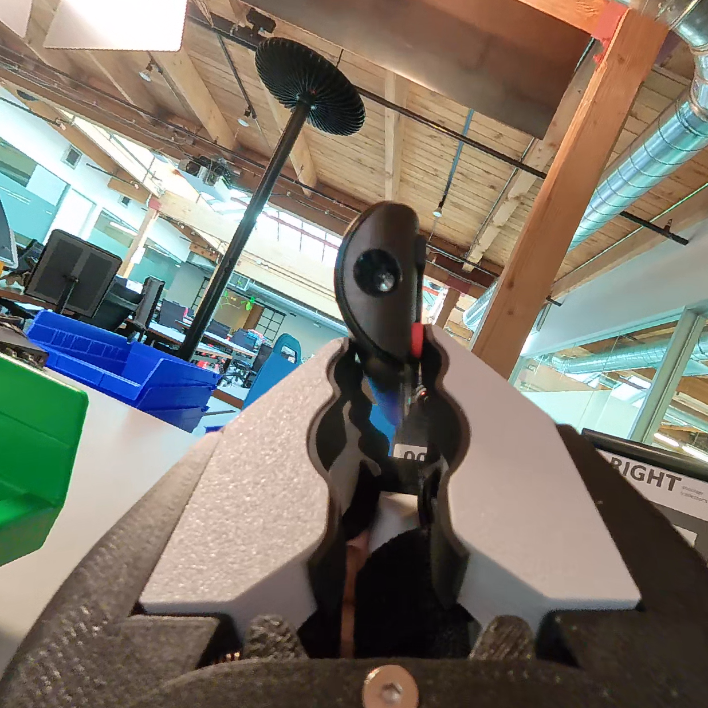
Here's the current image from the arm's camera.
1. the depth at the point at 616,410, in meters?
3.714 m
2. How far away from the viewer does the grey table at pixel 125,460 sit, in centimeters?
46.7 cm
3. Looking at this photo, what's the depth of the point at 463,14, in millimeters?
2250 mm
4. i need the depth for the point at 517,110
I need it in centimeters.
219.4 cm
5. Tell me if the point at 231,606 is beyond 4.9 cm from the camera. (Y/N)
Y
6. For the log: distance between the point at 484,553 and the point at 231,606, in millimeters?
37 mm
